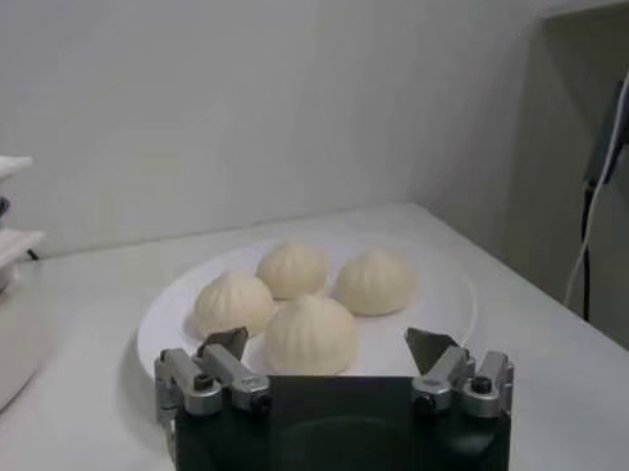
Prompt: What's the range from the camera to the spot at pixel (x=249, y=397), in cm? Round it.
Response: 14 centimeters

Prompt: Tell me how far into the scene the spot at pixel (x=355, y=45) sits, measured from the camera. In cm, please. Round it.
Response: 62 centimeters

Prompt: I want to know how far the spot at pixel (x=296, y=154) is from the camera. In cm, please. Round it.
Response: 67 centimeters

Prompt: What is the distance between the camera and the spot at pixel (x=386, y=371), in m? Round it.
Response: 0.35 meters

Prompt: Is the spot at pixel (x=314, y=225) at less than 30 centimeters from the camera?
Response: no

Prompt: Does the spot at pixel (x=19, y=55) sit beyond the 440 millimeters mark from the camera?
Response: yes

